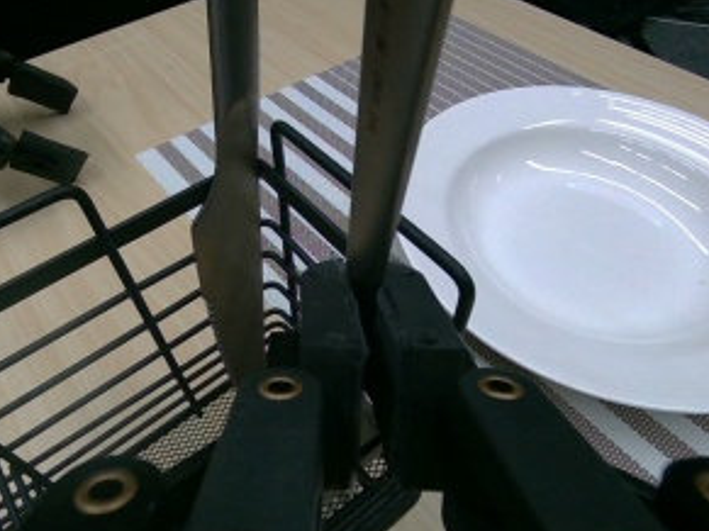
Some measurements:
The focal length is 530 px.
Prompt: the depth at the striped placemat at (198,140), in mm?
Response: 350 millimetres.

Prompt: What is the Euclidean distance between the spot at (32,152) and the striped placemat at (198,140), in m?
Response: 0.102 metres.

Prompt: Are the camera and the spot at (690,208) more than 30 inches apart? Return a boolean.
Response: False

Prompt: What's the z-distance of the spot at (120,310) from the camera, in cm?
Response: 26.4 centimetres.

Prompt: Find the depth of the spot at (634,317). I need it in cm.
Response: 26.2 centimetres.

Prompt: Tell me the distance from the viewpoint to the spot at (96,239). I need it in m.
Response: 0.114 metres.

